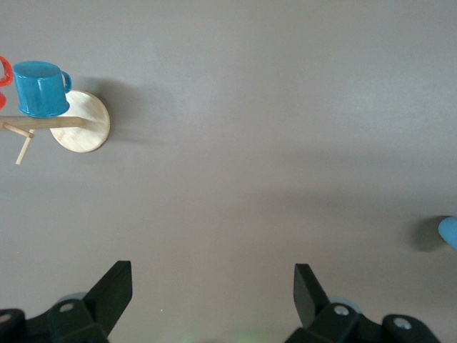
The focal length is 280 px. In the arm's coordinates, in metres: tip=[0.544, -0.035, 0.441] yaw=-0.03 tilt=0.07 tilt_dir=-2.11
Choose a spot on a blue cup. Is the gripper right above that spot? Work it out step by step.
Blue cup: at (41, 87)
Going straight down, the gripper lands at: (233, 171)
Gap right in the image ≈ -0.292 m
Gap up in the image ≈ 0.160 m
Image right, in the arm's axes = (cos(yaw), sin(yaw)) = (cos(-0.03), sin(-0.03)) = (1.000, -0.030)
Image up, in the arm's axes = (-sin(yaw), cos(yaw)) = (0.030, 1.000)
Move = gap right × image right + gap up × image up = -0.292 × (1.000, -0.030) + 0.160 × (0.030, 1.000) = (-0.287, 0.169) m
Target = tip + move = (0.544, -0.035) + (-0.287, 0.169) = (0.257, 0.134) m
Length of the move = √((-0.287)² + 0.169²) = 0.333 m
Lined up (within 0.02 m)? 0.333 ≥ 0.02, so no
